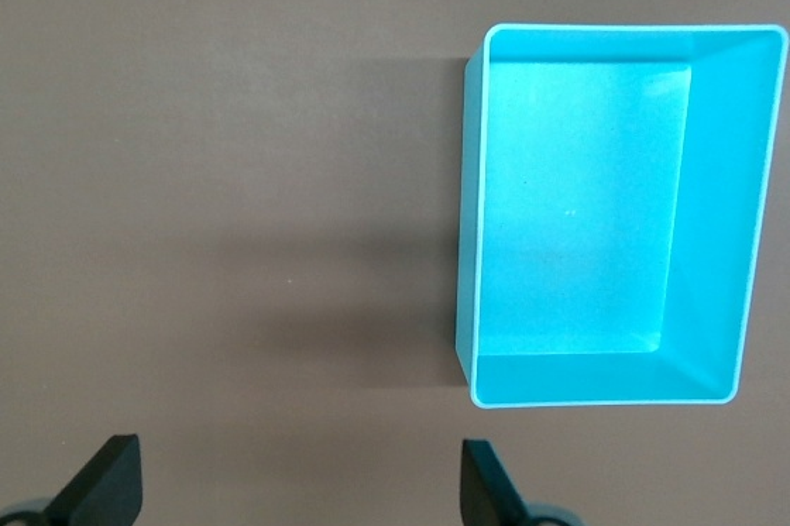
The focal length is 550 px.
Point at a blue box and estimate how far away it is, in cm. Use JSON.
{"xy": [618, 143], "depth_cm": 54.6}
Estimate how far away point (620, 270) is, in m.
0.567
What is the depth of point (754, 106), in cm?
46.6
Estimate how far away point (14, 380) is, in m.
0.570
